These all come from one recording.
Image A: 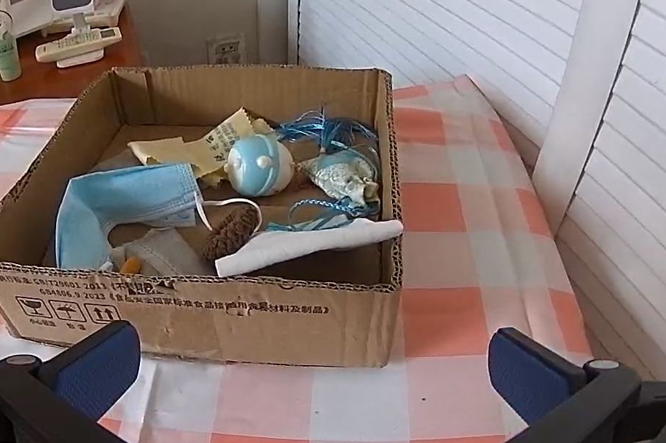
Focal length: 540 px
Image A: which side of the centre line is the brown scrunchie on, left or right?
Left
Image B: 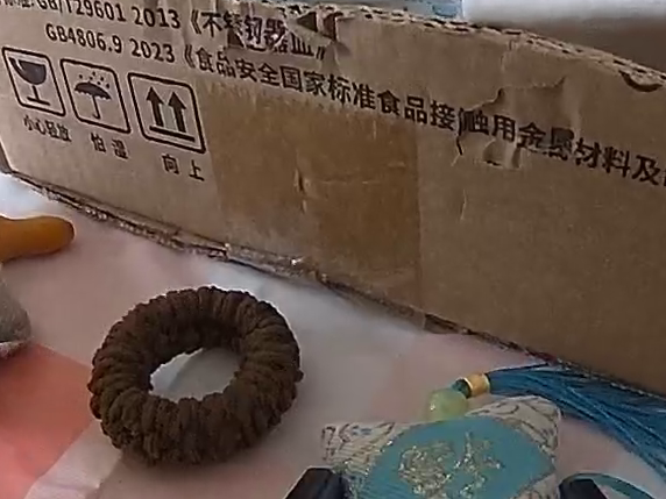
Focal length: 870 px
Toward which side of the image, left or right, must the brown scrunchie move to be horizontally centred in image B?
Right
